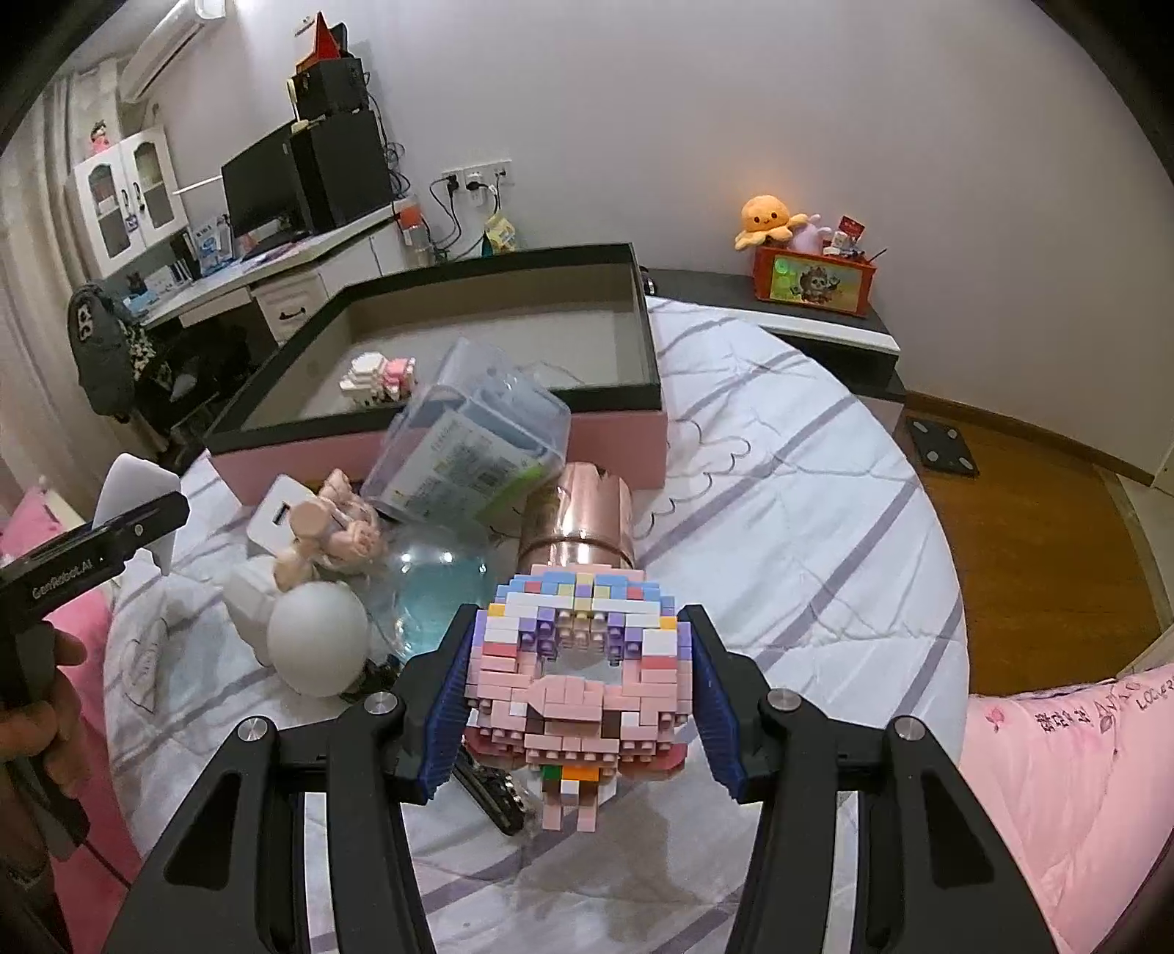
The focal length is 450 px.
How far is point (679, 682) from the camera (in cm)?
9.3
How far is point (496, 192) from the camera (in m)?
1.163
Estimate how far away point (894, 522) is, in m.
0.189
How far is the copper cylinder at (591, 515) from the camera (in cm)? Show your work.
Actual span ≈ 4.3 cm
Edges: (523, 518), (632, 514)
Span in pixels = sqrt((632 - 523)^2 + (518 - 514)^2) = 109 px
Distance = focal length * actual span / span in pixels = 450 * 4.3 / 109 = 17.8 cm
